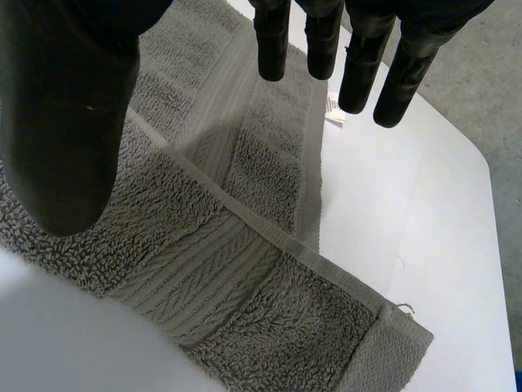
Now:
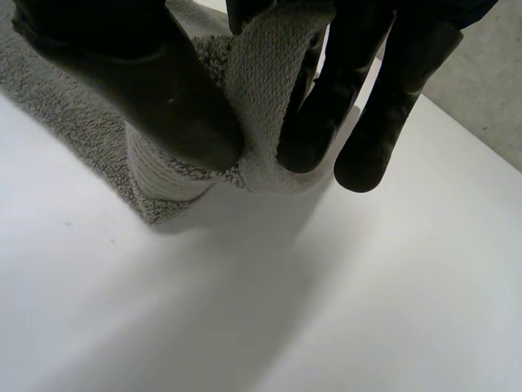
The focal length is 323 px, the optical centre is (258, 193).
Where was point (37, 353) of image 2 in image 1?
out of view
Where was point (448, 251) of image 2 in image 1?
[339, 166]
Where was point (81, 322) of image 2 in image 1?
out of view
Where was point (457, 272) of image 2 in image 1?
[347, 186]
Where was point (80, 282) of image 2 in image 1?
out of view
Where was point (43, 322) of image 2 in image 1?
out of view
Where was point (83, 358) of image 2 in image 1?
out of view
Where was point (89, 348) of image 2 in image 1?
out of view
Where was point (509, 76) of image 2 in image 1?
out of view
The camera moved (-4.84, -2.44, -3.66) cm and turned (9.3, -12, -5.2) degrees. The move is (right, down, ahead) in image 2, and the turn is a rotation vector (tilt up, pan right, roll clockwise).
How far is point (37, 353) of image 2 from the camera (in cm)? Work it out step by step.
In image 1: out of view, so can't triangulate
Depth ~ 13.2 cm
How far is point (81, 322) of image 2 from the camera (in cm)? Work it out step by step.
In image 1: out of view, so can't triangulate
Depth ~ 14.4 cm
